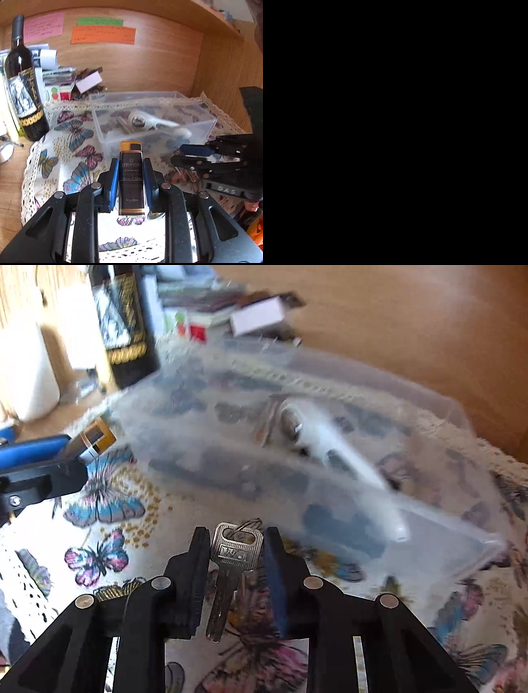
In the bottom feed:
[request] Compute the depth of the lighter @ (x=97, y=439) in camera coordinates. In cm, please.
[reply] About 10.2cm from the camera.
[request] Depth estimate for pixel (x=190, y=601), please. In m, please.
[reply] Its depth is about 0.072m.
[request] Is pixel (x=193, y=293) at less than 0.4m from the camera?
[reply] Yes.
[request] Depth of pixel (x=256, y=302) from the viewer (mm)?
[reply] The depth is 268mm.
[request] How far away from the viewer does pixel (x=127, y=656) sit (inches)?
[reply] The camera is 1.7in from pixel (x=127, y=656).
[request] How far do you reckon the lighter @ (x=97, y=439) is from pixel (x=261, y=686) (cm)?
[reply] Roughly 15.5cm in a straight line.
